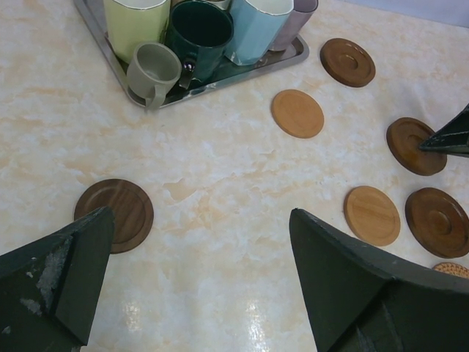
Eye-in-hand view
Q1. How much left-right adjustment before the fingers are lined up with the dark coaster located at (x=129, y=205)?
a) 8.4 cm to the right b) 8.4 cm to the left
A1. b

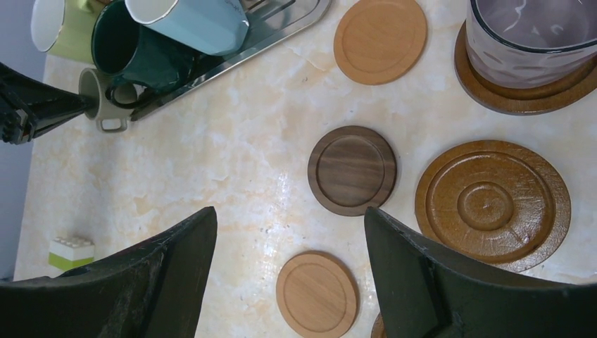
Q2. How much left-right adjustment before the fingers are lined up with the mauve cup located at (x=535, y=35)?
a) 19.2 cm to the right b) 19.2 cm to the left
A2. a

